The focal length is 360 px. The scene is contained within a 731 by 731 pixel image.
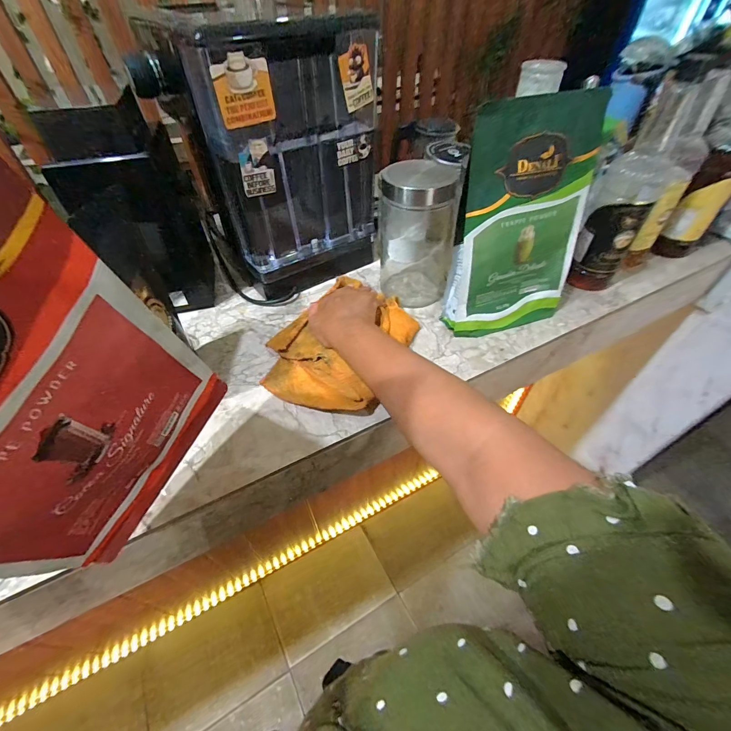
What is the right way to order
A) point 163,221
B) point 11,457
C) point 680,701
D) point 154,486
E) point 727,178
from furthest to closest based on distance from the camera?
point 727,178, point 163,221, point 154,486, point 11,457, point 680,701

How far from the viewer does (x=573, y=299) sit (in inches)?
21.69

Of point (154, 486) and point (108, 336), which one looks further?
point (154, 486)

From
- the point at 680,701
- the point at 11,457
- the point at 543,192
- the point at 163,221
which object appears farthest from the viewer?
the point at 163,221

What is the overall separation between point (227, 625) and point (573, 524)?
1404mm

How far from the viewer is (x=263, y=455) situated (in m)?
0.382

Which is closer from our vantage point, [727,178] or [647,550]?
[647,550]

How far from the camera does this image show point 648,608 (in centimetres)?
16.6

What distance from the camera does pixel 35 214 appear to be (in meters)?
0.143

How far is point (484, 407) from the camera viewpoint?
0.292 m

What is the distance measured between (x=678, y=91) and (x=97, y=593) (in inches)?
34.87

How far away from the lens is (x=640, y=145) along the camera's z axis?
0.485 m

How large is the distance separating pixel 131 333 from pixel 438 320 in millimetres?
403

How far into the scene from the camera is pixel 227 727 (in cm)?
101.3

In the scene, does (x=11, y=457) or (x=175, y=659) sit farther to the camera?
(x=175, y=659)

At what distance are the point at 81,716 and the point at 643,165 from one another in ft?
6.415

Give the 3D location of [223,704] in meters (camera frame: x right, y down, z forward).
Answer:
(-0.428, 1.023, 1.074)

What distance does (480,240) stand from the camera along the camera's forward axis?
417 mm

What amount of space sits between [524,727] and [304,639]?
50.23 inches

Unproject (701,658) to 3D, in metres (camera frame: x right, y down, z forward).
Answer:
(0.136, 0.119, 0.145)

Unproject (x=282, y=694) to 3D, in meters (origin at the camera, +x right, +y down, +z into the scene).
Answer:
(-0.242, 0.965, 1.045)

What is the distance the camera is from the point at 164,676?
115.0cm

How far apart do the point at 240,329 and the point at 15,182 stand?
1.280 ft
